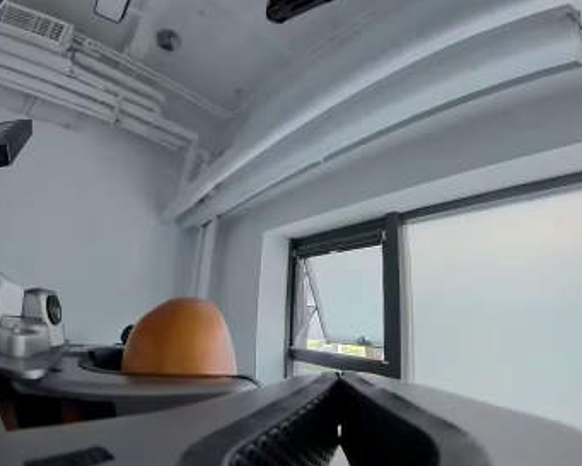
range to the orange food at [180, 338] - 0.13 m.
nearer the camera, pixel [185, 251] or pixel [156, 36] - Pixel [156, 36].
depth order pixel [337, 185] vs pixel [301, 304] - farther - Pixel [301, 304].
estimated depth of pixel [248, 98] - 2.47 m.
